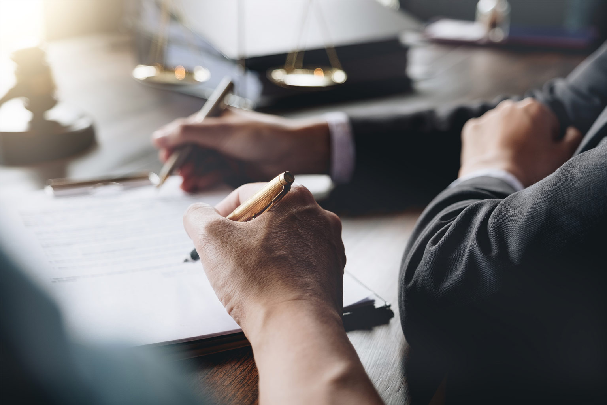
Question: closest to cam between the lined form and the scale pan near x=307, y=77?
Answer: lined form

Question: How long is the scale pan near x=307, y=77 in actual size, in centimetres? Digits only.
Answer: 8.8

